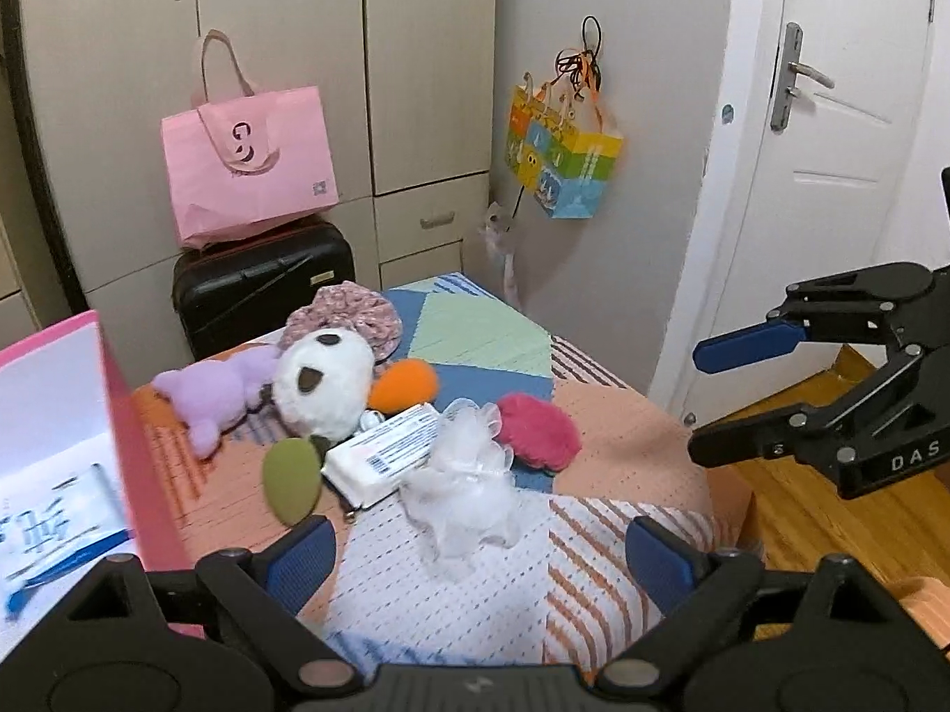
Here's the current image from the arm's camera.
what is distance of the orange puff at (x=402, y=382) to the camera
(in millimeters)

364 mm

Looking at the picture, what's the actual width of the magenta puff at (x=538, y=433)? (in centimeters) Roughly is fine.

4 cm

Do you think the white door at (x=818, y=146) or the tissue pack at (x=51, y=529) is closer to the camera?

the tissue pack

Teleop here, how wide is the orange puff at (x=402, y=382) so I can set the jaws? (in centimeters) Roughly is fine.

3 cm

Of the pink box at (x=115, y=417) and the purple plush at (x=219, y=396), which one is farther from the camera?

the purple plush

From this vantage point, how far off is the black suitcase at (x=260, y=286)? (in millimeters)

861 mm

